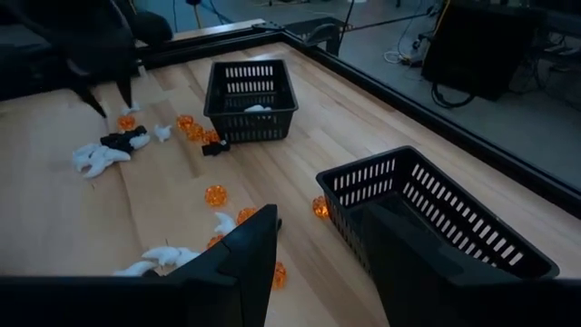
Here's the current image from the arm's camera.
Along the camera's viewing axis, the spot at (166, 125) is 42 centimetres out.
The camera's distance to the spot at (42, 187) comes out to 33 centimetres.
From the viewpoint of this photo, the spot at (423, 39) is 297 centimetres away.
